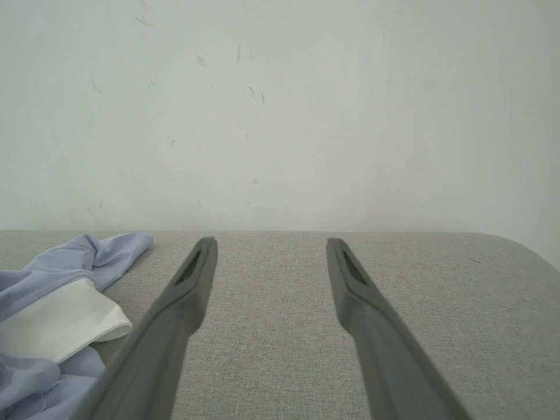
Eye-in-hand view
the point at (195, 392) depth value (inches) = 8.9
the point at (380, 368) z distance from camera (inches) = 2.5
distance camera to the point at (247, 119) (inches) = 19.9
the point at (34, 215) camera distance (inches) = 25.9
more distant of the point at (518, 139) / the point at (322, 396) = point at (518, 139)
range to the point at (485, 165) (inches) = 20.1
